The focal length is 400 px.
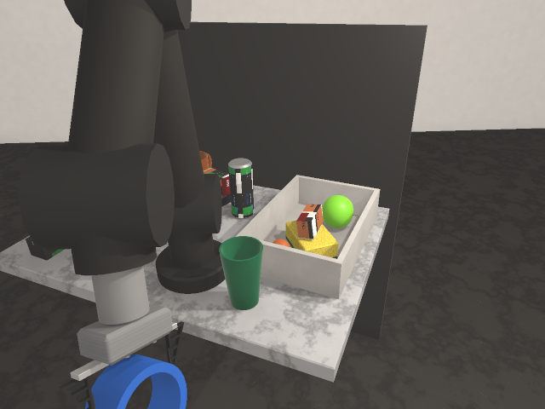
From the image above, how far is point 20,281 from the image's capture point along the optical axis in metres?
1.735

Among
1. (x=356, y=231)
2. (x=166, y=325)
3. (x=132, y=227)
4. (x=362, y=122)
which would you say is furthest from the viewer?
(x=362, y=122)

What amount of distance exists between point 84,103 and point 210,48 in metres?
0.869

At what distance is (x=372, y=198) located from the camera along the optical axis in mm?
857

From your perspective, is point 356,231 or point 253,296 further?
point 356,231

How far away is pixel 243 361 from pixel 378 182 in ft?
2.417

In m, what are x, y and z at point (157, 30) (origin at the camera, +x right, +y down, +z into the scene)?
(-0.121, -0.182, 0.420)

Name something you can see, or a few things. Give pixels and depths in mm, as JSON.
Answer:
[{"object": "box", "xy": [310, 221], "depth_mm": 756}, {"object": "cup", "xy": [242, 271], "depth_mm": 623}, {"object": "can", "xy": [241, 187], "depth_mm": 894}]

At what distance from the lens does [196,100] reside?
127.3cm

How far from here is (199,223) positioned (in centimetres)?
65.9

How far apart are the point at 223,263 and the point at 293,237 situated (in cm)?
21.1

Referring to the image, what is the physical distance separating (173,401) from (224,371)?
3.001ft

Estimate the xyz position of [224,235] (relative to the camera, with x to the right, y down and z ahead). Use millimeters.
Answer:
(-105, 68, 876)

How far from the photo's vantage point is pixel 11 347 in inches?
55.72

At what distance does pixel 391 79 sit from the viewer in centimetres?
101.7

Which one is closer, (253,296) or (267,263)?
(253,296)

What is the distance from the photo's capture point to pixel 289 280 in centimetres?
72.1

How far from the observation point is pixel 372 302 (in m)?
1.354
